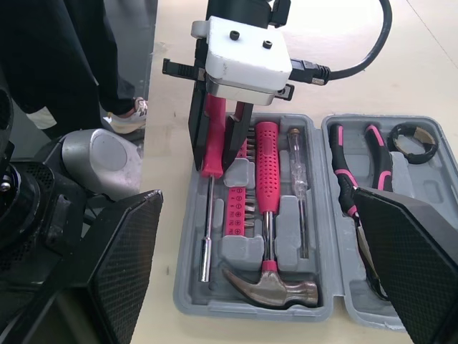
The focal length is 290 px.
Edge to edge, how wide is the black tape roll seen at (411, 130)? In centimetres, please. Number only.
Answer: 4.4
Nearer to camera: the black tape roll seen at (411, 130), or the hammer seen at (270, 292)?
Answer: hammer
